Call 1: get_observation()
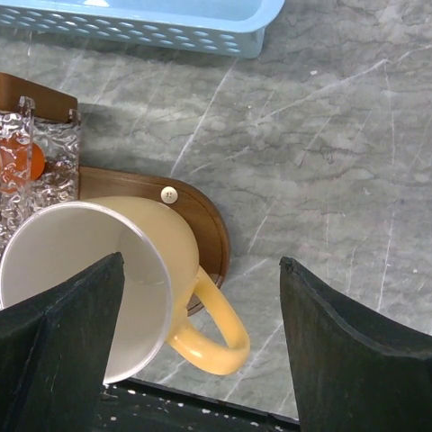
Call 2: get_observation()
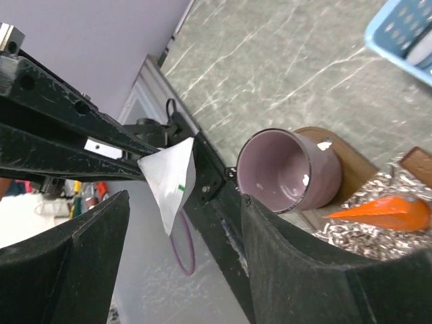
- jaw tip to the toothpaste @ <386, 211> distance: 136 mm
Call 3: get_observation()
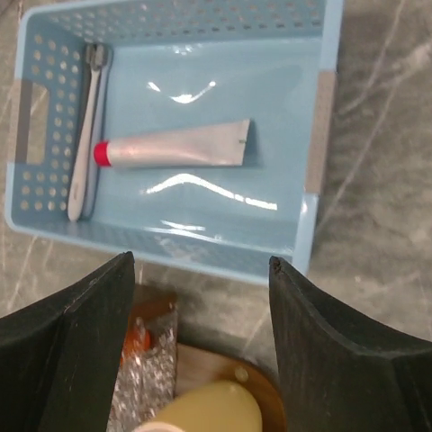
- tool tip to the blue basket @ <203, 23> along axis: 262 mm
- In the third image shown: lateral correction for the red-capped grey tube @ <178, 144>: Left
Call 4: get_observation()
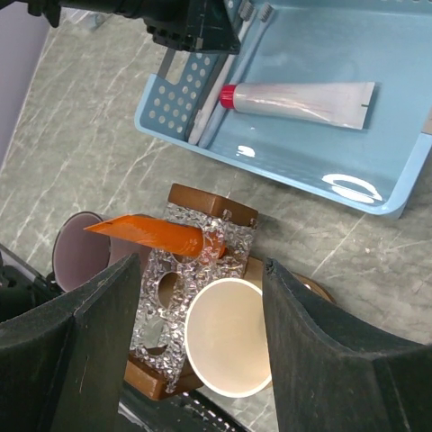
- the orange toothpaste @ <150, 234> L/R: Left
